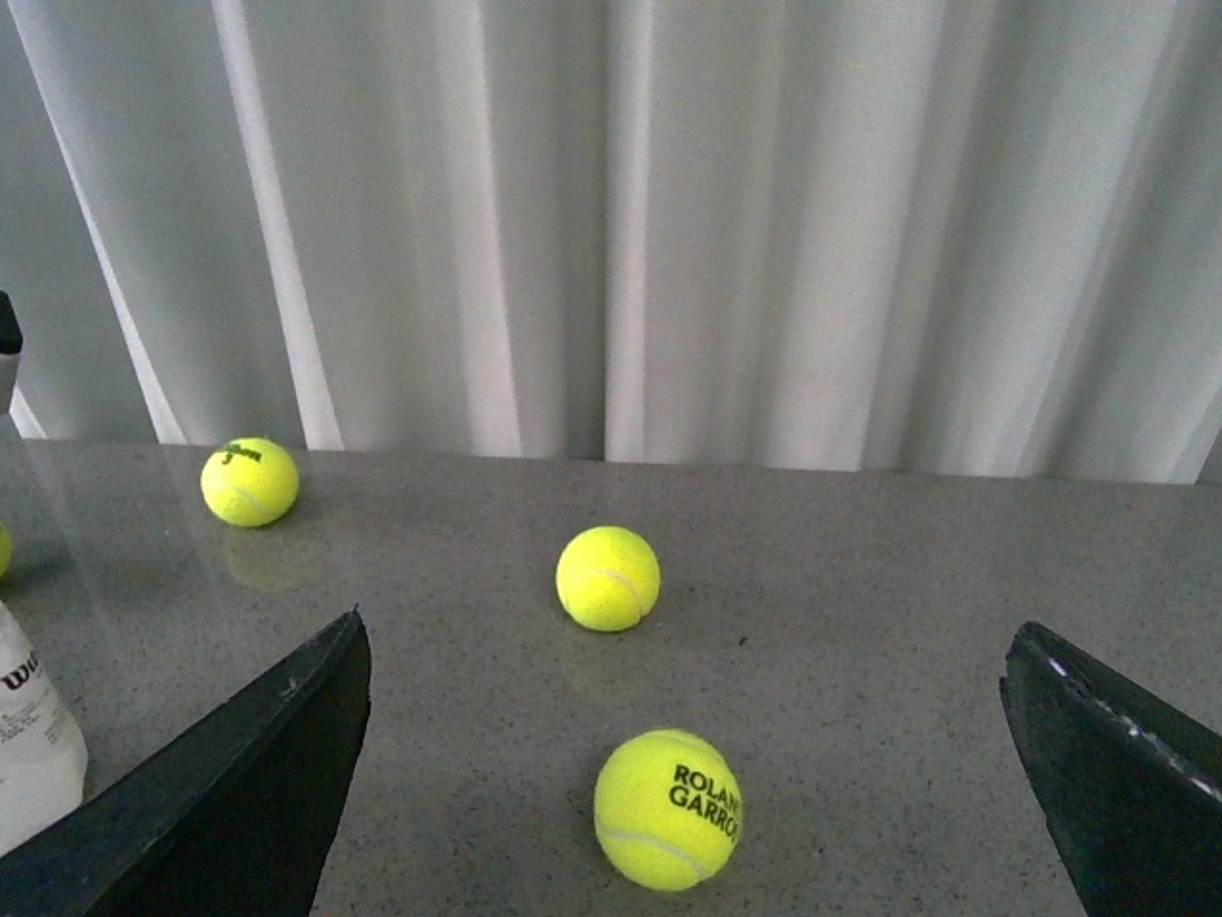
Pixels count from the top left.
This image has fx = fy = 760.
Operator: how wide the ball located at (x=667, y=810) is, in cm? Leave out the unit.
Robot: 6.6
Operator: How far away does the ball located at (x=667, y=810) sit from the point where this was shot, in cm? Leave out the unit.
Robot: 31.9
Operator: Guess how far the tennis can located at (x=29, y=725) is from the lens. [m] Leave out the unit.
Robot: 0.329
